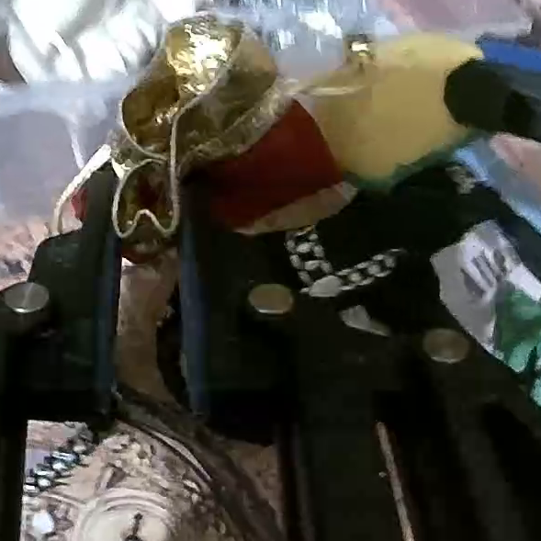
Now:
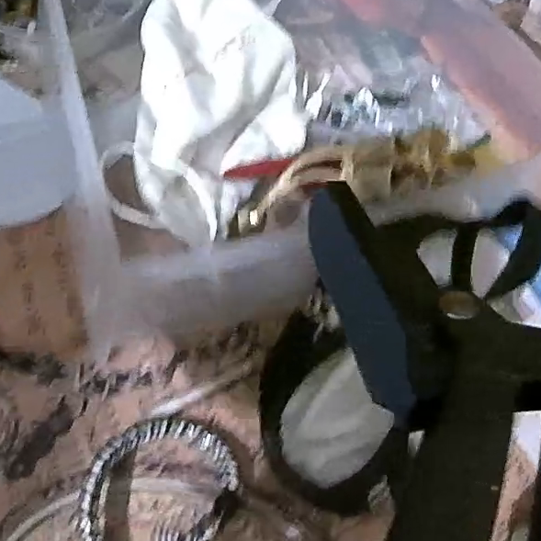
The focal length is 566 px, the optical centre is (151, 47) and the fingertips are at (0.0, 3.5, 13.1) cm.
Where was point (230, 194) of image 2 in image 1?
[111, 65]
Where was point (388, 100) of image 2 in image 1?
out of view
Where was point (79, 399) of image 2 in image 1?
out of view
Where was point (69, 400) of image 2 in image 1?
out of view
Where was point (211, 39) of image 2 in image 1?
out of view
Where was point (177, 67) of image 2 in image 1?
out of view
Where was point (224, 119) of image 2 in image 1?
out of view
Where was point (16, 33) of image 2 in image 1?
out of view
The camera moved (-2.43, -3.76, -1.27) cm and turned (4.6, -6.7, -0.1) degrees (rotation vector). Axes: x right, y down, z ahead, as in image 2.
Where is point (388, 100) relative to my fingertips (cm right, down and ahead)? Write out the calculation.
In image 1: out of view, so can't triangulate
Depth ~ 27.9 cm
Right of the camera ~ 12.5 cm
Down from the camera ~ 2.8 cm
From the fingertips = (right, down, depth) - fingertips = (12.5, 2.8, 27.9) - (0.0, 3.5, 13.1) = (12.5, -0.7, 14.8) cm
Between the fingers? no
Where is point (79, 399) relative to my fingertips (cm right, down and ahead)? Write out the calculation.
In image 1: out of view, so can't triangulate
Depth ~ 18.2 cm
Right of the camera ~ -2.7 cm
Down from the camera ~ 13.2 cm
From the fingertips = (right, down, depth) - fingertips = (-2.7, 13.2, 18.2) - (0.0, 3.5, 13.1) = (-2.7, 9.7, 5.1) cm
Between the fingers? no
